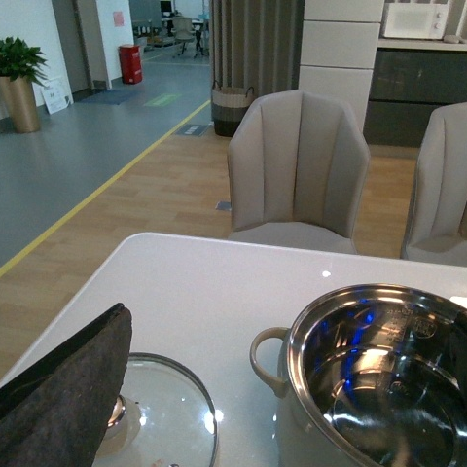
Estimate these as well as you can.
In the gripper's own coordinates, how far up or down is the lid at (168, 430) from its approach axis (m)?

Move 0.358 meters down.

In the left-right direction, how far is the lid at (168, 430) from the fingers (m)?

Probably 0.109 meters to the left.

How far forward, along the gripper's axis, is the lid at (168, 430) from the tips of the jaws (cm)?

The lid at (168, 430): 20.7 centimeters.

